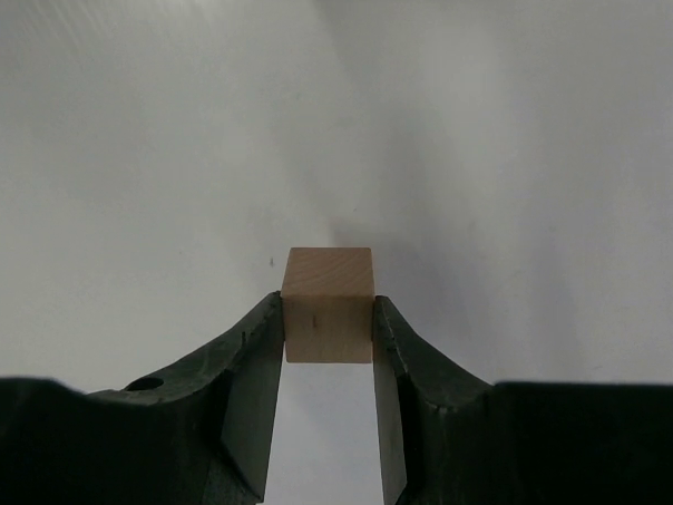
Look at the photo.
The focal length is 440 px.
What's the depth of the spot at <17, 300> in this frame, in centimetres? Answer in JSON.
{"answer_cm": 21.5}
Relative to the spot at <278, 135>, how far back does the spot at <651, 279> sit, in centimetres? Answer in JSON.
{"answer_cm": 2.5}
From the camera, how far is the spot at <605, 310>, in centimetres? Answer in JSON.
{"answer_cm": 20.1}
Depth of the spot at <498, 25> from the viewer, in centimetres? Answer in JSON.
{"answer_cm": 14.2}
The spot at <22, 149> — depth, in centimetres? Answer in JSON.
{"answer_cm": 17.4}
how far is it the spot at <498, 25> to the spot at <278, 135>
Answer in centimetres. Answer in JSON.
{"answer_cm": 8.5}
